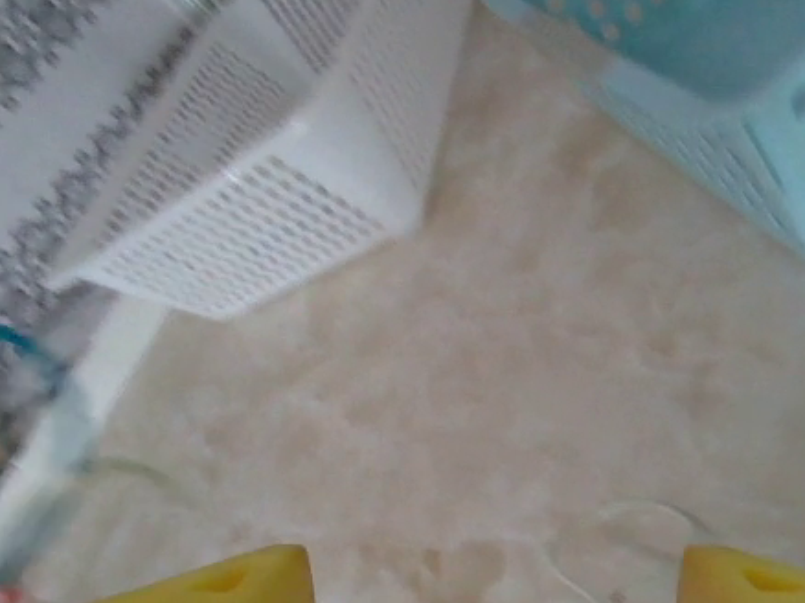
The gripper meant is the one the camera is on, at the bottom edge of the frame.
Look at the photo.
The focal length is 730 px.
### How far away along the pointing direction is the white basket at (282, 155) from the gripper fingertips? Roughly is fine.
Roughly 27 centimetres ahead of the tips.

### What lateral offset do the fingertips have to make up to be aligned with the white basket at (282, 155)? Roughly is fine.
About 10 centimetres to the left, I think.

